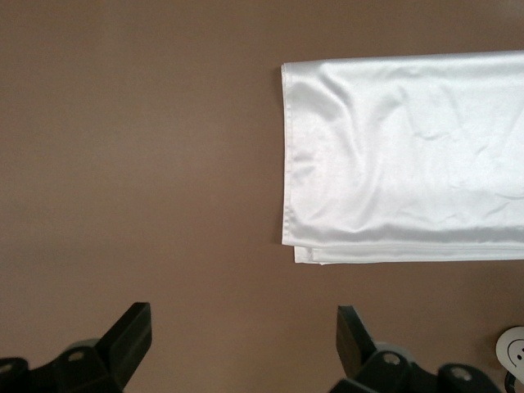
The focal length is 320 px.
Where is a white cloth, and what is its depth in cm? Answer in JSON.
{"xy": [404, 146], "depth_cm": 54.7}
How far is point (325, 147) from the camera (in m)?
0.554
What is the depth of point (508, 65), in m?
0.524
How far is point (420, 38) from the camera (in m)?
0.529
